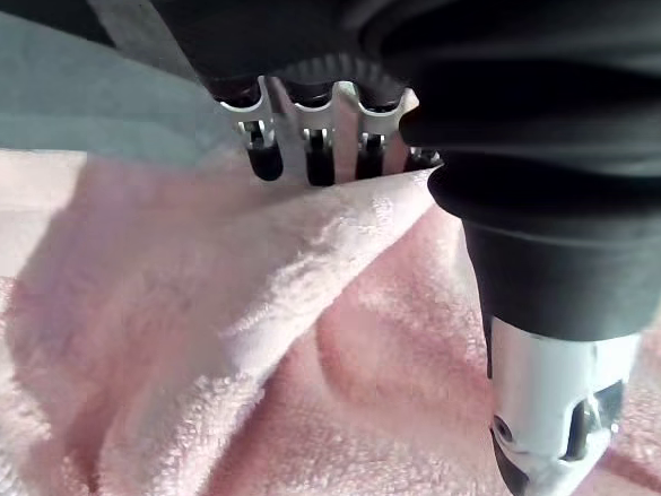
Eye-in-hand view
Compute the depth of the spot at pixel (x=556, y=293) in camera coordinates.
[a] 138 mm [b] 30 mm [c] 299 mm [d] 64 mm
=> [d] 64 mm
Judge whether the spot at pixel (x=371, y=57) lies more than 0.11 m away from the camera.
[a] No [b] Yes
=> [a] No
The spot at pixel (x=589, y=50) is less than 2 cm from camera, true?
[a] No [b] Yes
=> [a] No
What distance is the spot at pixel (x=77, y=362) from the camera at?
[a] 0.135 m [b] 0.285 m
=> [a] 0.135 m
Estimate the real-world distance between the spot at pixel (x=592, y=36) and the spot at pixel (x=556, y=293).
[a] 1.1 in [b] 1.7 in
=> [b] 1.7 in
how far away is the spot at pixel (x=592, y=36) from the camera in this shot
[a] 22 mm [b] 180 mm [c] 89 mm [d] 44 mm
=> [d] 44 mm
